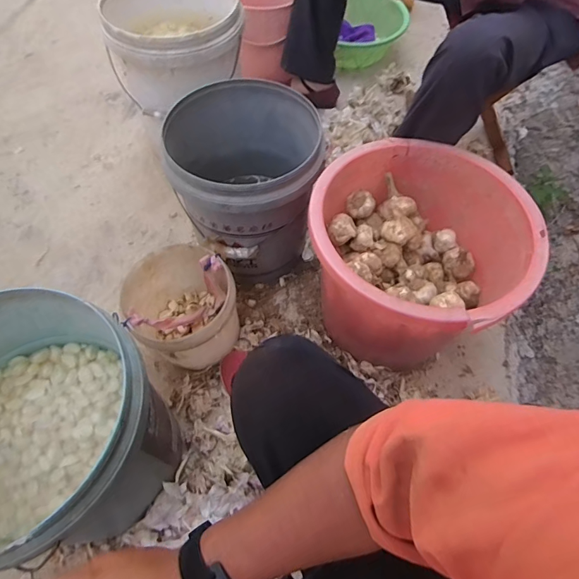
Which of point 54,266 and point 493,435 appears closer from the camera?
point 493,435

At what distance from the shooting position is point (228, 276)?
2.495 feet

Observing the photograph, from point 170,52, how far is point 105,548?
0.929 m

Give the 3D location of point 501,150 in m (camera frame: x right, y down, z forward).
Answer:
(0.610, -0.401, 1.196)

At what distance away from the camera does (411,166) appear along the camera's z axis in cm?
77.1

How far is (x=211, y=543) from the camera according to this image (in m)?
0.326

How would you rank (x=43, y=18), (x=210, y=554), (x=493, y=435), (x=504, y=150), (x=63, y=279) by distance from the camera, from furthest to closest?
(x=43, y=18) > (x=504, y=150) > (x=63, y=279) > (x=210, y=554) > (x=493, y=435)

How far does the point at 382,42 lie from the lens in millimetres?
1411

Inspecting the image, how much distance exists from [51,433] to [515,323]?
91.7 centimetres

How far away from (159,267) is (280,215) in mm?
264

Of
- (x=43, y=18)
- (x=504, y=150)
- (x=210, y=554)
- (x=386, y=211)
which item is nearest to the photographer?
(x=210, y=554)

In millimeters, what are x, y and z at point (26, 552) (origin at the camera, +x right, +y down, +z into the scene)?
(-263, 263, 416)

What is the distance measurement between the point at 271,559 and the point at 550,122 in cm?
139.2

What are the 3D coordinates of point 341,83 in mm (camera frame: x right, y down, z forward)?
(178, -712, 1434)

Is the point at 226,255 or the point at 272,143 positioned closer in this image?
the point at 226,255

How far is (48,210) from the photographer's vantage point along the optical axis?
3.525 feet

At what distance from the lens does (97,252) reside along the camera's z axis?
1.017 metres

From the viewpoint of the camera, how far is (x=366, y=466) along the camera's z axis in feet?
0.961

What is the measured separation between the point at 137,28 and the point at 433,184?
0.823 metres

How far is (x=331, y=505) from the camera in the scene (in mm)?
302

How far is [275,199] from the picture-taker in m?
0.700

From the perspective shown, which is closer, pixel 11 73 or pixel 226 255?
pixel 226 255

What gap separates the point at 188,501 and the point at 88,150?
3.273 ft
